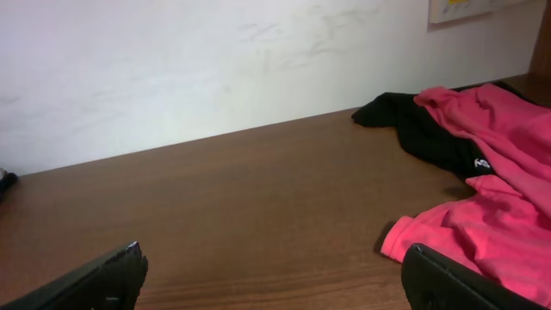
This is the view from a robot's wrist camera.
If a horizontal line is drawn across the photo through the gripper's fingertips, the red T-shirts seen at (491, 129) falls above it.
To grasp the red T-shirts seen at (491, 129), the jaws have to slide right.
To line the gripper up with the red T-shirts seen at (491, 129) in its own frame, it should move 29.9 cm to the right and 5.6 cm down.
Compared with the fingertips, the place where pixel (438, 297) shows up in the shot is lower.
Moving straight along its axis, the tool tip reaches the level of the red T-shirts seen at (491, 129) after 29.2 cm.
